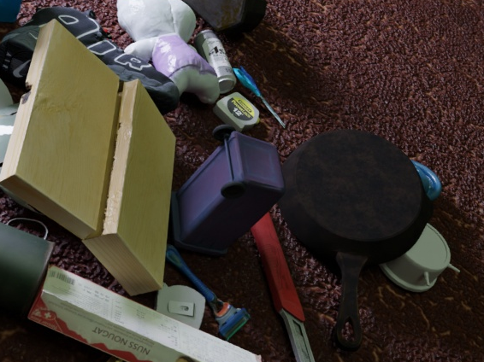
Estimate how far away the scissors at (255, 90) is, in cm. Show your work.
Edges: (234, 67), (285, 126)
Real size across the view: about 12.7 cm
Apparent size = sqrt((285 - 234)^2 + (126 - 67)^2) = 78 px
Focal length: about 780 px
Depth = focal length * real size / apparent size = 780 * 12.7 / 78 = 127.0 cm
